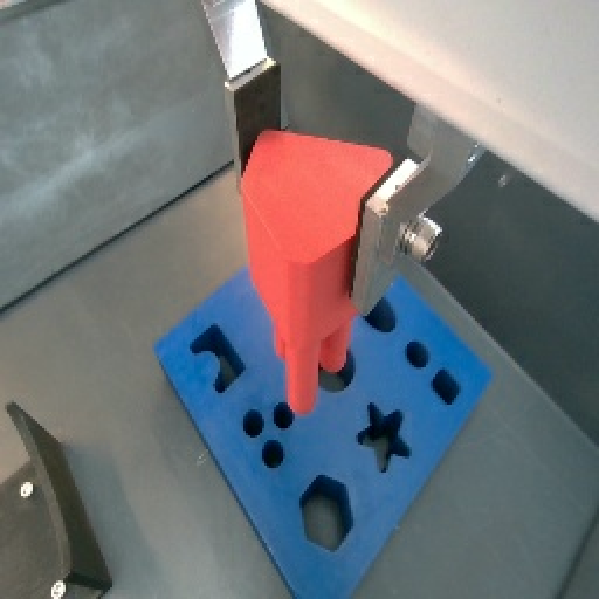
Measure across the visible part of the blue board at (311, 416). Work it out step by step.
Real span ≈ 22.8 cm
Edge pixels: (231, 487), (432, 311)
Span in pixels = √((432 − 231)² + (487 − 311)²) = 267 px
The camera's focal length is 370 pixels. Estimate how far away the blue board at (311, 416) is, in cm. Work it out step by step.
Distance = focal length × real span ÷ span in pixels = 370 × 22.8 ÷ 267 = 31.6 cm
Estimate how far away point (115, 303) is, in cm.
41.8
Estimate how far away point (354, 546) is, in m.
0.28
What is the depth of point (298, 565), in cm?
26.8
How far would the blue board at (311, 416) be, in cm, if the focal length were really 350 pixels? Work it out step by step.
Distance = focal length × real span ÷ span in pixels = 350 × 22.8 ÷ 267 = 29.9 cm
